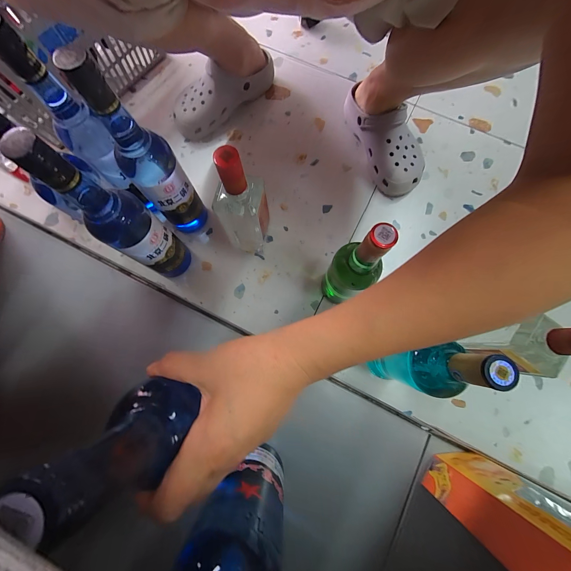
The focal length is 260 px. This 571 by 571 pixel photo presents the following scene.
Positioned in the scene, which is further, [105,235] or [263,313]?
[263,313]

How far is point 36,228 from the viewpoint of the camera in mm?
419

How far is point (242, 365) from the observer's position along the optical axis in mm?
185

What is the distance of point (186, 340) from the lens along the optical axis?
376mm

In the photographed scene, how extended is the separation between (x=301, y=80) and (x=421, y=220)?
0.430m

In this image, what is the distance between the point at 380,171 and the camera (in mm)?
509

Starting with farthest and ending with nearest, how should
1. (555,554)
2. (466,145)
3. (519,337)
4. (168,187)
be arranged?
(466,145) → (168,187) → (519,337) → (555,554)

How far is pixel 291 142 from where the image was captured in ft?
1.860

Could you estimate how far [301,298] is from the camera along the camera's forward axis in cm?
49.3

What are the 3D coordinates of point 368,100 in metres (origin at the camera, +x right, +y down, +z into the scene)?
(0.151, -0.338, 0.478)

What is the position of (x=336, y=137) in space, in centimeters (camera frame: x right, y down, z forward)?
(11.1, -32.0, 56.6)

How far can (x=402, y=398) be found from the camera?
43.6 cm

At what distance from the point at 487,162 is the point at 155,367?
27.45 inches

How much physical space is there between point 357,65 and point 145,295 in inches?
27.94

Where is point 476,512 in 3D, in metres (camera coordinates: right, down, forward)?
(0.183, 0.218, 0.251)

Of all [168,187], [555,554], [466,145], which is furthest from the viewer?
[466,145]

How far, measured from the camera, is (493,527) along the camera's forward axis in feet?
0.758

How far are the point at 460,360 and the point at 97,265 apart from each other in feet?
1.642

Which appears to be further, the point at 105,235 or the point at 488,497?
the point at 105,235

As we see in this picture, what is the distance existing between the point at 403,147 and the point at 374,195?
0.095 meters

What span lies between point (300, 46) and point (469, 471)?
0.857 m

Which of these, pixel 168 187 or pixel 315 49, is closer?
pixel 168 187

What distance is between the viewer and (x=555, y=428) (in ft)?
1.402
